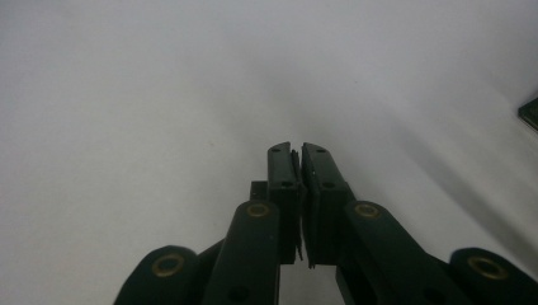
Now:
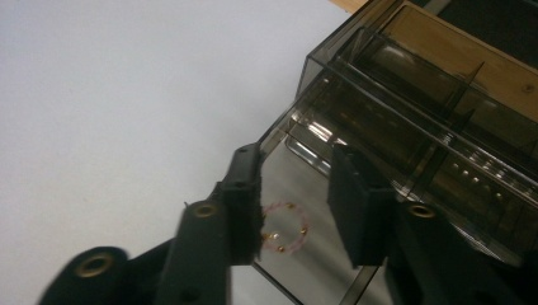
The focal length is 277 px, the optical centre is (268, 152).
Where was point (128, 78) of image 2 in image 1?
out of view
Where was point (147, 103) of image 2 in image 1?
[300, 21]
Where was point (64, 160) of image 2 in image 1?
[182, 84]
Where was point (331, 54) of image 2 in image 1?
moved
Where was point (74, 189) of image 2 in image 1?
[196, 128]
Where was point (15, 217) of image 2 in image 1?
[114, 155]
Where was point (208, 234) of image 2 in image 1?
on the gripper
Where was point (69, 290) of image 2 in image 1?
on the gripper
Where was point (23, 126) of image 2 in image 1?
[127, 28]
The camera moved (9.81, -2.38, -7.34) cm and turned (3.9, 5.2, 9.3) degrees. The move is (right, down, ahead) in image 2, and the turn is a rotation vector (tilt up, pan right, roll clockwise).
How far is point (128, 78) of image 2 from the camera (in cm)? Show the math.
Match in image 1: out of view, so can't triangulate
Estimated depth ≈ 25.1 cm
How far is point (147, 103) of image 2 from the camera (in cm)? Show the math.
Match in image 1: (300, 21)
Lens distortion: small
Corrected for the turn = (300, 21) rotated by (-3.9, -5.2, -9.3) degrees = (255, 42)
Disparity in x = 255 - 147 = 108 px
Pixels from centre = 255 - 268 = -13 px
Depth = (focal length × move right - pixels from centre × move ahead) / disparity = (277 × 9.81 - (-13) × (-7.34)) / 108 = (2717.37 - 95.42) / 108 = 2621.95 / 108 = 24.3 cm
